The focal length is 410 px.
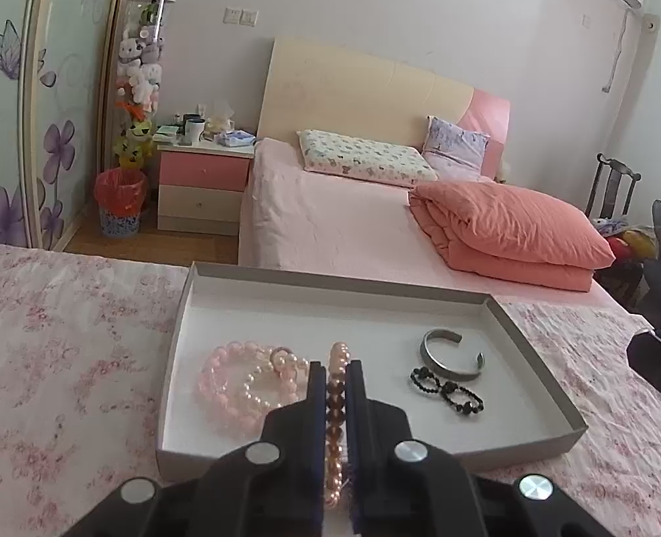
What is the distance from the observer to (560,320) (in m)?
0.504

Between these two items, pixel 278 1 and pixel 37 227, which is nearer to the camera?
pixel 37 227

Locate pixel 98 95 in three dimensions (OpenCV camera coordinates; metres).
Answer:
(-1.225, -0.920, 1.739)

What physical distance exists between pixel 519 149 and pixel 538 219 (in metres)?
1.501

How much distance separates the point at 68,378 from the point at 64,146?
168.2 cm

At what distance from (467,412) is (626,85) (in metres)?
3.419

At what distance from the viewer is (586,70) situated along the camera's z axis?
2245mm

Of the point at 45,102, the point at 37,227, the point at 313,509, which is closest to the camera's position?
the point at 313,509

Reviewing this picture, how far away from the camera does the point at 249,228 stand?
1500mm

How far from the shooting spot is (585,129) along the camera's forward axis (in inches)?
98.09

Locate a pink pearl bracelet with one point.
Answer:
(334, 439)

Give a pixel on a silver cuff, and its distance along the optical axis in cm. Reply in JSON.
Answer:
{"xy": [451, 355], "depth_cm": 38.0}

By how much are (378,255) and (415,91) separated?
52.43 inches

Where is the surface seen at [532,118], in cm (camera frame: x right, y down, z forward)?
(137.8, -102.9, 238.3)

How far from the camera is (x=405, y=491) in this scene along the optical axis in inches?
2.69

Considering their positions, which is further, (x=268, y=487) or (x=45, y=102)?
(x=45, y=102)

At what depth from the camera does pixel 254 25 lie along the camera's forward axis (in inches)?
72.20

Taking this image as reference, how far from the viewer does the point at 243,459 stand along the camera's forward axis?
7.1cm

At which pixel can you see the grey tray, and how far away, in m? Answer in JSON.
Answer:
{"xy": [534, 366], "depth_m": 0.355}

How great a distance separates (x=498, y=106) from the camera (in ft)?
7.315
